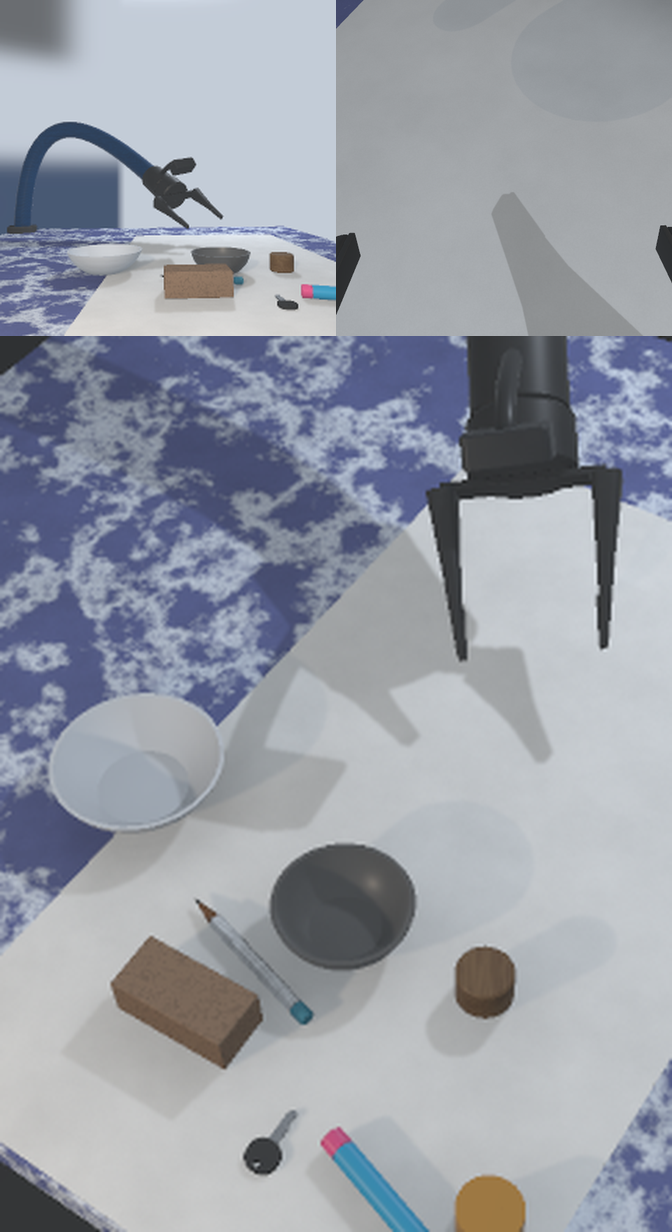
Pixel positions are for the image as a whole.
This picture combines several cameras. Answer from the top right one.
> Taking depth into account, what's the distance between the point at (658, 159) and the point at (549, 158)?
About 0.050 m
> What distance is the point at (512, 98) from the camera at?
About 0.233 m
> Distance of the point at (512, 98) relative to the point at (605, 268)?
About 0.106 m
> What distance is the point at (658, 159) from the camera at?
About 0.196 m
